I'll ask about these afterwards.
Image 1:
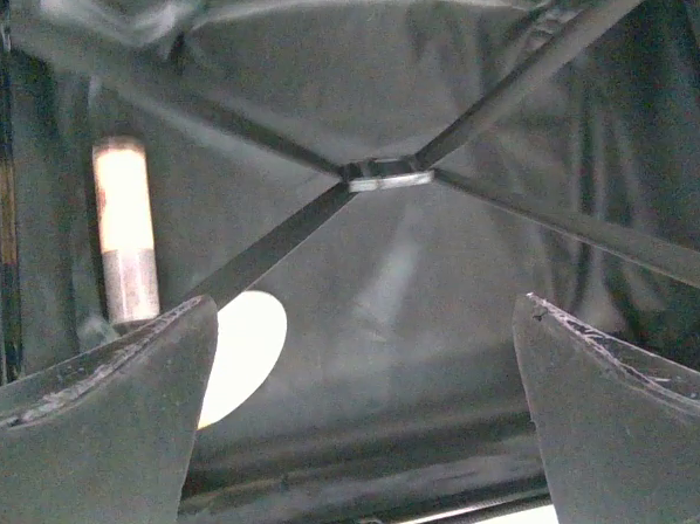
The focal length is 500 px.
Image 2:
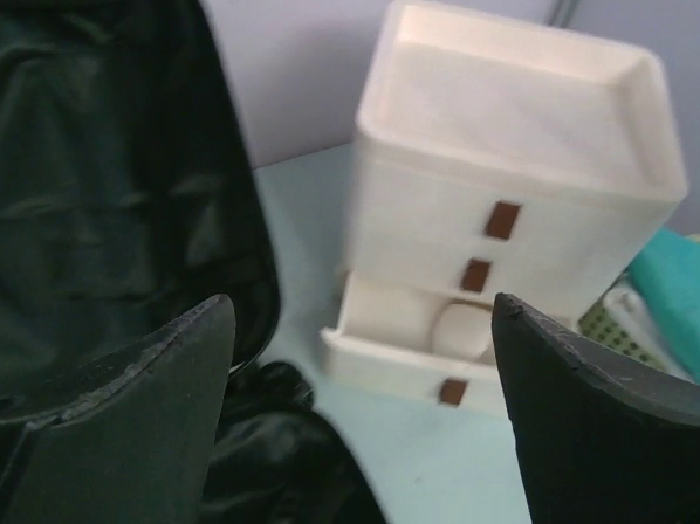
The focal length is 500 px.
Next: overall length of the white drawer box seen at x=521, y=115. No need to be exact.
394 mm

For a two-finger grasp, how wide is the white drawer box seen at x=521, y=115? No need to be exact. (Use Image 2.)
257 mm

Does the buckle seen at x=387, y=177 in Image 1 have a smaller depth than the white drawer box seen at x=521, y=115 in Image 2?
yes

